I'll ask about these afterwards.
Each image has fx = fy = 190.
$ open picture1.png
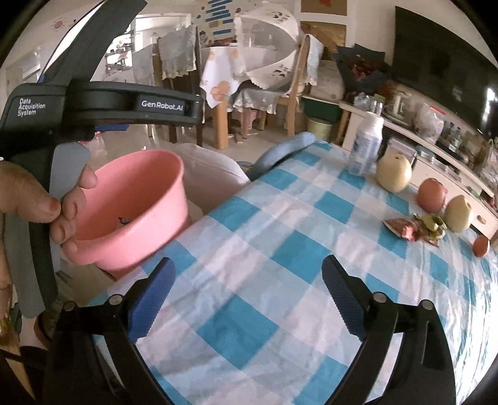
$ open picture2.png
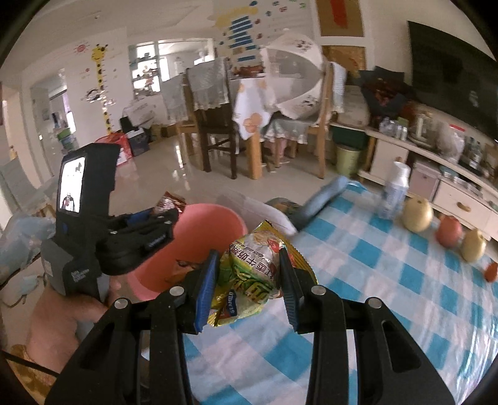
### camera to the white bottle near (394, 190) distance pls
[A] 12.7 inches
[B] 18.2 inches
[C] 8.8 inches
[A]

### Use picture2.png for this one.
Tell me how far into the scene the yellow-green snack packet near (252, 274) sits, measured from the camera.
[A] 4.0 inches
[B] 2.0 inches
[A]

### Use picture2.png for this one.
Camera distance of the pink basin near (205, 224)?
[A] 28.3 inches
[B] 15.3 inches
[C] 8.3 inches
[B]

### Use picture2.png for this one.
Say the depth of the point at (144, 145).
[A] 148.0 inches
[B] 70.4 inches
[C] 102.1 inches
[C]

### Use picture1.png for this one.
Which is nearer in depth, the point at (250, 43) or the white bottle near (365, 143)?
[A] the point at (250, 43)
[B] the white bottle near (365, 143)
[B]

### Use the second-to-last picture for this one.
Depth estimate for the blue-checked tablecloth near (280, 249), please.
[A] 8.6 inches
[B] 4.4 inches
[A]

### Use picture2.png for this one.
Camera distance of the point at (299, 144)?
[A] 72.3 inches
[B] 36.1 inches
[A]

